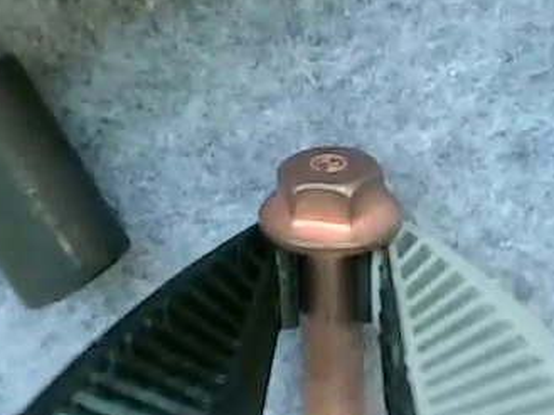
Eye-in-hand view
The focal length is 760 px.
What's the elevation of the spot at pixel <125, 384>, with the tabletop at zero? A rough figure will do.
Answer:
0.03 metres.
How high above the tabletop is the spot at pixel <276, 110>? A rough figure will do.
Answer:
0.00 metres.
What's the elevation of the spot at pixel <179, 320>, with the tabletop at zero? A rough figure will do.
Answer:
0.02 metres.
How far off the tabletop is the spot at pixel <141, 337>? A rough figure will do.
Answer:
0.03 metres.
